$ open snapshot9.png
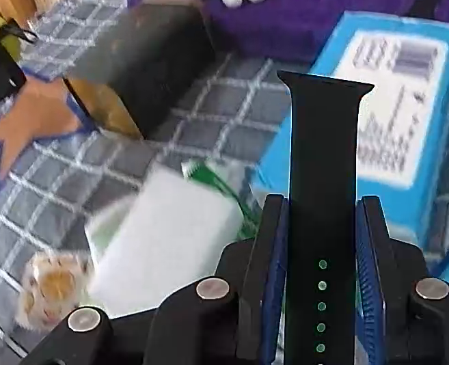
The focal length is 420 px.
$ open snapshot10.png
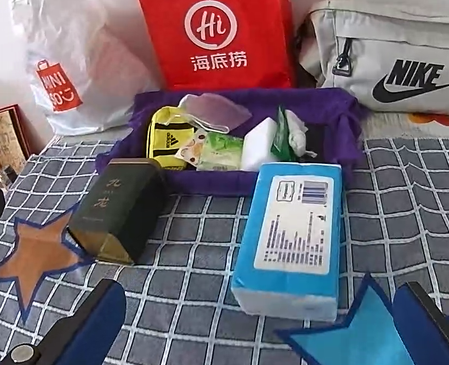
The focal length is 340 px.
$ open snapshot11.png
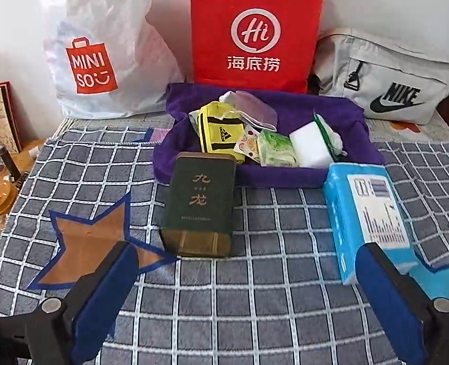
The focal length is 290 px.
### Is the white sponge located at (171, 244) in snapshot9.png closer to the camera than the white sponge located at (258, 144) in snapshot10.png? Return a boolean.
true

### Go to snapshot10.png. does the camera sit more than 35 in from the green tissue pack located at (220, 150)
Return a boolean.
false

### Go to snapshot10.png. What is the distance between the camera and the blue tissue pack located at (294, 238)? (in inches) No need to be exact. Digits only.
12

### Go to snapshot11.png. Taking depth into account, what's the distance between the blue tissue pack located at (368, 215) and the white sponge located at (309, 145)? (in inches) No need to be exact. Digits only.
6

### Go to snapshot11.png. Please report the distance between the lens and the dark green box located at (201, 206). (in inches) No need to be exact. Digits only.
13

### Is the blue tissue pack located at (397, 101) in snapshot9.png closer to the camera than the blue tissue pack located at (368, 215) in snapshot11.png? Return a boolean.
true

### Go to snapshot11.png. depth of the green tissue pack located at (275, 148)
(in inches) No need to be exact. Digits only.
17

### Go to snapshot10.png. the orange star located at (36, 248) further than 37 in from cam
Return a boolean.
false

